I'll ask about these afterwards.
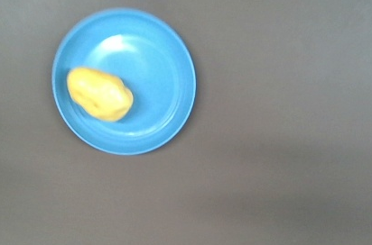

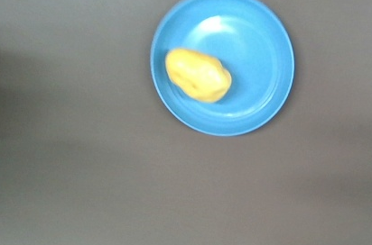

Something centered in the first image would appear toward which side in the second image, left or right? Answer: right
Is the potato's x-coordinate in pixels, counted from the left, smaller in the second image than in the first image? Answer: no
